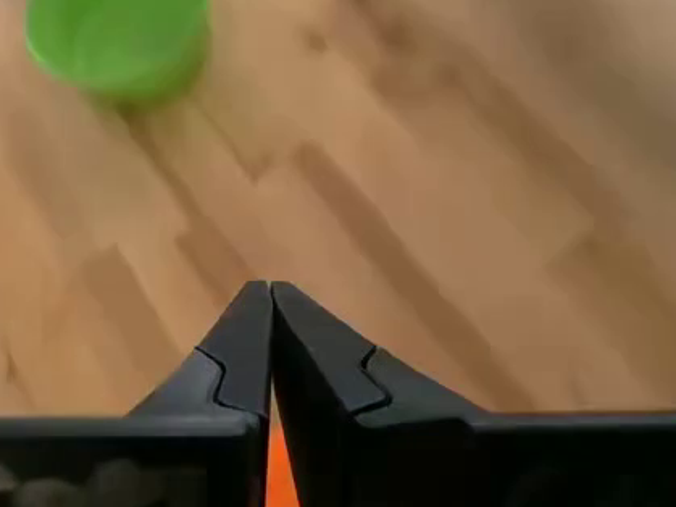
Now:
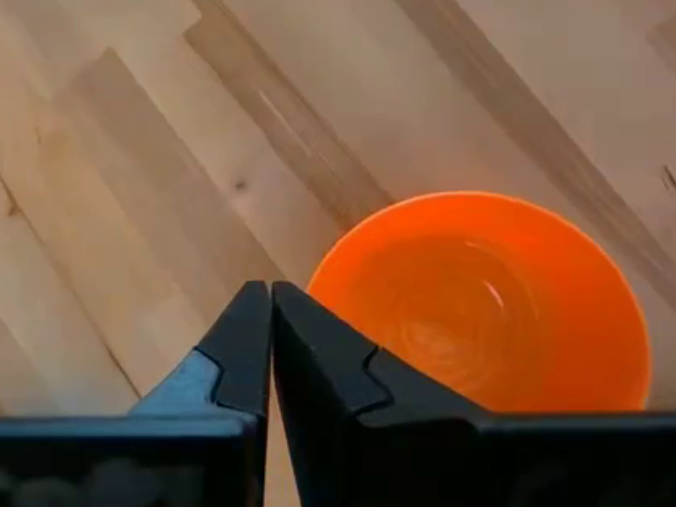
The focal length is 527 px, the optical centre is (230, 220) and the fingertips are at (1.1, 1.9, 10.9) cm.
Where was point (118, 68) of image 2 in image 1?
[119, 260]
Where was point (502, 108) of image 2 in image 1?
[427, 314]
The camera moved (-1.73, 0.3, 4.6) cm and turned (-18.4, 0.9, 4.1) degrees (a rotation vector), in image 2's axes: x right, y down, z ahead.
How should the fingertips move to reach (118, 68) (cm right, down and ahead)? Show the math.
In image 1: (119, 260)
Lens distortion: small
Without the rotation = (119, 260) rotated by (18.4, -0.9, -4.1) degrees = (104, 97)
Parallax in y = 97 - 68 = 29 px
Pixels from centre = 97 - 220 = -123 px
Depth = (focal length * move down - pixels from centre * move ahead) / parallax = (527 * 0.3 - (-123) * 4.6) / 29 = (158.1 - (-565.8)) / 29 = 723.9 / 29 = 25.0 cm
Right of the camera = (x - centre x) * depth / focal length = (118 - 230) * 25.0 / 527 = -5.3 cm
Down from the camera = (y - centre y) * depth / focal length = (68 - 220) * 25.0 / 527 = -7.2 cm
From the fingertips = (right, down, depth) - fingertips = (-5.3, -7.2, 25.0) - (1.1, 1.9, 10.9) = (-6.4, -9.1, 14.1) cm
Would closing now pinch that exact spot? no
